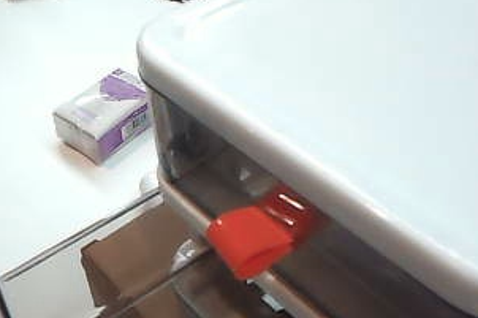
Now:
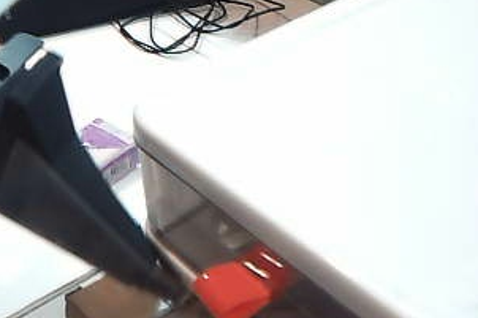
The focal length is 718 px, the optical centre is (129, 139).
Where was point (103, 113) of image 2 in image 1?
[122, 63]
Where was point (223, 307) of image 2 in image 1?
[241, 256]
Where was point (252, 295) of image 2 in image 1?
[273, 242]
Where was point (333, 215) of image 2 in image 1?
[362, 149]
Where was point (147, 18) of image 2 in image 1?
out of view
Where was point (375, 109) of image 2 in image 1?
[411, 31]
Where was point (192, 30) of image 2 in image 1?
out of view
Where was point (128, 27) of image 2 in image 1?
out of view
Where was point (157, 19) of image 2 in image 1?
out of view
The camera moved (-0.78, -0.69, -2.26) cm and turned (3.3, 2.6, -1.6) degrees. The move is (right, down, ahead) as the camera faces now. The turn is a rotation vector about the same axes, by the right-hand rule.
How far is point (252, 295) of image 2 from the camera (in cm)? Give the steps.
Match in image 1: (273, 242)
Lens distortion: small
Without the rotation = (273, 242) rotated by (-3.3, -2.6, 1.6) degrees = (237, 287)
Disparity in x = 237 - 252 = -15 px
Pixels from centre = 237 - 129 = 108 px
Depth = (focal length * move right - pixels from centre * move ahead) / disparity = (718 * (-0.78) - 108 * (-2.26)) / (-15) = (-560.04 - (-244.08)) / (-15) = -315.96 / (-15) = 21.1 cm
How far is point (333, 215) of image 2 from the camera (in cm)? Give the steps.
Match in image 1: (362, 149)
Lens distortion: small
Without the rotation = (362, 149) rotated by (-3.3, -2.6, 1.6) degrees = (326, 196)
Disparity in y = 196 - 215 = -19 px
Pixels from centre = 196 - 139 = 57 px
Depth = (focal length * move down - pixels from centre * move ahead) / disparity = (718 * (-0.69) - 57 * (-2.26)) / (-19) = (-495.42 - (-128.82)) / (-19) = -366.6 / (-19) = 19.3 cm
